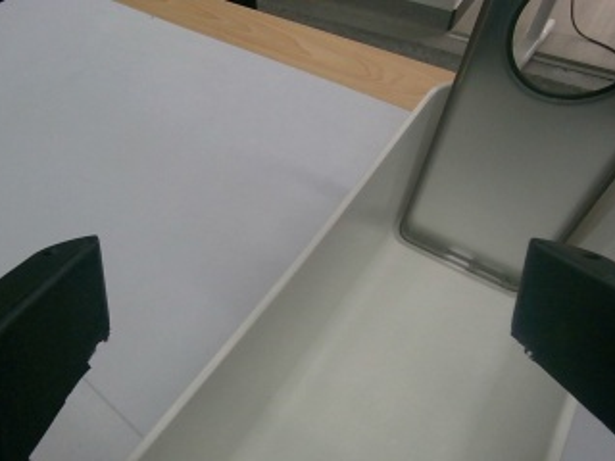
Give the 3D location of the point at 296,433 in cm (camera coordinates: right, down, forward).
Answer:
(-0.6, 10.0, 20.5)

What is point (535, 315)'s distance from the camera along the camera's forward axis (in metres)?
0.092

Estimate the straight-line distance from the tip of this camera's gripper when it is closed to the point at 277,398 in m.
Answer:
0.127

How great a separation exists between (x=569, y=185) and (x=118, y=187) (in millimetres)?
285

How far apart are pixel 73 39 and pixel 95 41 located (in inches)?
1.08

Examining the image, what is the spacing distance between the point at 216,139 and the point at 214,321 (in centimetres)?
15.8

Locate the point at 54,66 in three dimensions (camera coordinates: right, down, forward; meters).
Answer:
(-0.257, -0.168, 0.401)

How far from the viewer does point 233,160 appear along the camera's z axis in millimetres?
321

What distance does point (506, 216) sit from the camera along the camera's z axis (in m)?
0.234

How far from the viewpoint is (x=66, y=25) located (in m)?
0.446

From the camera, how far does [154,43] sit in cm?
42.2

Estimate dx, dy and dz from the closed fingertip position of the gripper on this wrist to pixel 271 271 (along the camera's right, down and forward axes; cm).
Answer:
(-2.1, 2.0, 15.1)

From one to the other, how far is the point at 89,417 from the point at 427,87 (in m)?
0.378

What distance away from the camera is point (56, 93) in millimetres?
376

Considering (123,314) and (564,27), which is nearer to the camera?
(123,314)

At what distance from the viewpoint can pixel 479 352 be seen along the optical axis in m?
0.231

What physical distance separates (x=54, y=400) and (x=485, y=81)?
0.691 ft

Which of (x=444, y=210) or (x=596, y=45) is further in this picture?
(x=596, y=45)

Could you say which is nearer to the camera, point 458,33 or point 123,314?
point 123,314

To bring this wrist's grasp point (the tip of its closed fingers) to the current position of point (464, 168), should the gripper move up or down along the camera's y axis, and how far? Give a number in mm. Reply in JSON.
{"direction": "up", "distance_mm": 40}

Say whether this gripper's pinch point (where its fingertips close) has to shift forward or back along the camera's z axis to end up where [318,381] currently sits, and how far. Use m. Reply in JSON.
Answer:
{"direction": "forward", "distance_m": 0.107}

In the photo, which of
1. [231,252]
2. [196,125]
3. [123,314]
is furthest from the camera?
[196,125]

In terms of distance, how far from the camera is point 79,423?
0.207 meters

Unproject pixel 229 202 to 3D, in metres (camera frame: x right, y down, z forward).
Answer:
(-0.056, -0.020, 0.296)

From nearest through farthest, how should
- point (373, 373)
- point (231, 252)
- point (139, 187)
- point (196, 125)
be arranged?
1. point (373, 373)
2. point (231, 252)
3. point (139, 187)
4. point (196, 125)

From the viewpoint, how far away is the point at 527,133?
0.679 feet

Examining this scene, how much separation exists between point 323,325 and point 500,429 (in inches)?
3.84
